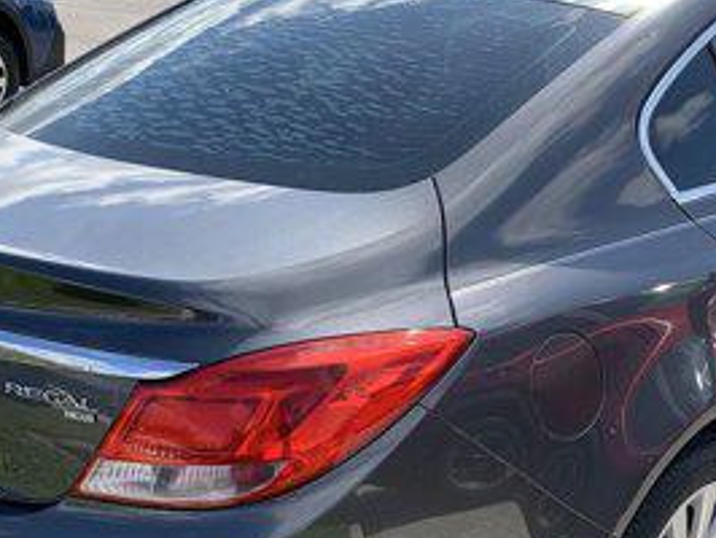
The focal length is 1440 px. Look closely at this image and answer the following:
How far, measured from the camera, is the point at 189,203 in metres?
2.54

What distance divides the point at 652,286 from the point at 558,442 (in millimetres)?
401

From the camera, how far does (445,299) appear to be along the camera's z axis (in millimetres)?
2347

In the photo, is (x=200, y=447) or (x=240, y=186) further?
(x=240, y=186)

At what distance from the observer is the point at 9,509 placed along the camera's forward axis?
2.32 metres

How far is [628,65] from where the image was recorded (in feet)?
9.31

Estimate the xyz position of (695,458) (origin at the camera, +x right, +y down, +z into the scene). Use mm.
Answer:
(653, 366, 2730)

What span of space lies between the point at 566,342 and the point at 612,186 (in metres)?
0.40

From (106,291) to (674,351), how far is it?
3.47 feet

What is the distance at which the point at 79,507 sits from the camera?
225 cm

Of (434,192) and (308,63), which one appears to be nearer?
(434,192)

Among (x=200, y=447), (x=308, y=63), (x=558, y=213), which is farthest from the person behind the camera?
(x=308, y=63)

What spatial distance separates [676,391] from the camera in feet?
8.61

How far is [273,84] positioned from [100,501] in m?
1.12

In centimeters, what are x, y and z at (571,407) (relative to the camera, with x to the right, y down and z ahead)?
(37, 24, 244)

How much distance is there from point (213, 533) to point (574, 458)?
66 cm

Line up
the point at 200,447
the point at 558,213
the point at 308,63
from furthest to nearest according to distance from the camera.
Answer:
the point at 308,63 → the point at 558,213 → the point at 200,447

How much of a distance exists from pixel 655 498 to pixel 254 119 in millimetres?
1081

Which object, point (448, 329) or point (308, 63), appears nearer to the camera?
point (448, 329)

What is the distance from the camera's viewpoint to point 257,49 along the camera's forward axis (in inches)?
127

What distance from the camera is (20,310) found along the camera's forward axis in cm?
232

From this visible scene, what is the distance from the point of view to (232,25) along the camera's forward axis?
11.2ft

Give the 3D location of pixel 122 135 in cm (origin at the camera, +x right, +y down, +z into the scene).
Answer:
(-47, -26, 293)
